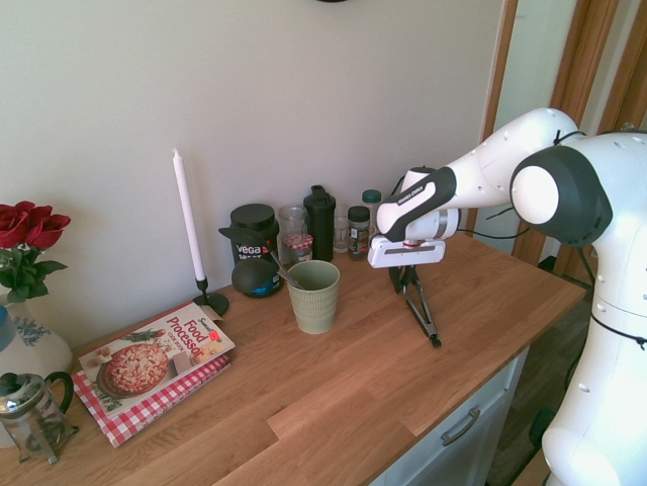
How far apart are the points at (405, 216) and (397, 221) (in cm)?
2.9
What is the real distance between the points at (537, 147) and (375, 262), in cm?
51.9
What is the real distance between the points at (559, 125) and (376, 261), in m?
0.539
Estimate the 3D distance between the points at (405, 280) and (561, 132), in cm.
60.5
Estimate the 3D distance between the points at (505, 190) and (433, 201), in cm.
12.4
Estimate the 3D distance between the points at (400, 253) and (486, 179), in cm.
40.4
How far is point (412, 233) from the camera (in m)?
0.823
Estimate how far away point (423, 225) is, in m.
0.819
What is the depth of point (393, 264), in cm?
100.8
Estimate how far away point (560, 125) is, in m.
0.520
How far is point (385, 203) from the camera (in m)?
0.830
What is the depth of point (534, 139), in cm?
52.5
